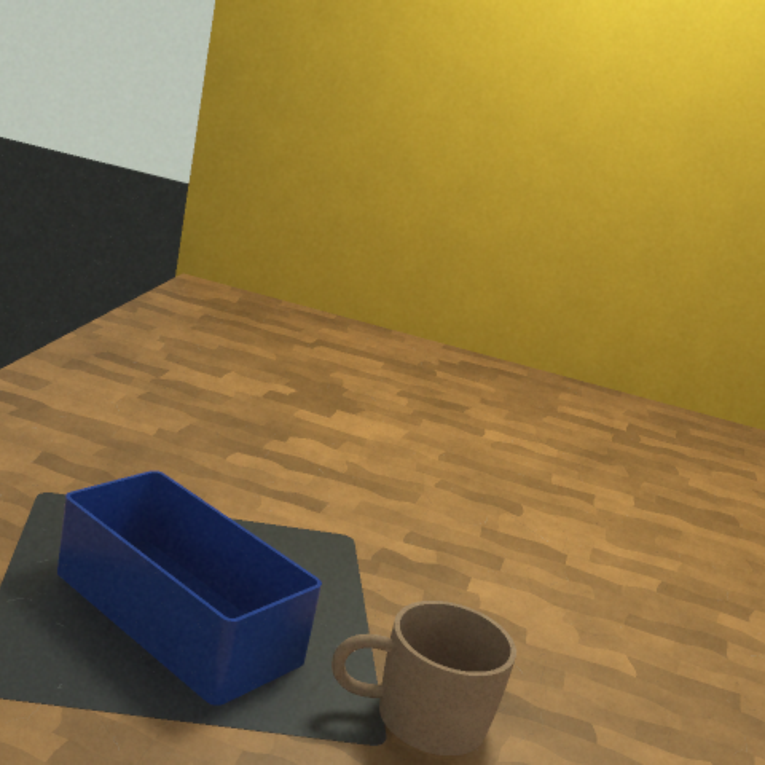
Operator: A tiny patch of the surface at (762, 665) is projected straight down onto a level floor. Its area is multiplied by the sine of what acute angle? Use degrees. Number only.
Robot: 90
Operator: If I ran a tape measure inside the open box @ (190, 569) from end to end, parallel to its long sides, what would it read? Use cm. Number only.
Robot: 19.9
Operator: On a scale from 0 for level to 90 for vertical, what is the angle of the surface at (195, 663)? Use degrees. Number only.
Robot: 90
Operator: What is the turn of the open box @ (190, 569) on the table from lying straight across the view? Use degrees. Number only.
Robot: 40
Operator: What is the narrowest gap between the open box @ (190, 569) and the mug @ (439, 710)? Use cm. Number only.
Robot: 3.9
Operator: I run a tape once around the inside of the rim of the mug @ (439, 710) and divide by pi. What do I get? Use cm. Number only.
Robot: 8.2
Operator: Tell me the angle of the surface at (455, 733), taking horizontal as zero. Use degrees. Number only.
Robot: 85
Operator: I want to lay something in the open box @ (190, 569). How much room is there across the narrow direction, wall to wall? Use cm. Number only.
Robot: 9.3
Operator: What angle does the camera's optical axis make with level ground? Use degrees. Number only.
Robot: 20
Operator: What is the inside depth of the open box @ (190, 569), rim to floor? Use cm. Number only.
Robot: 6.9
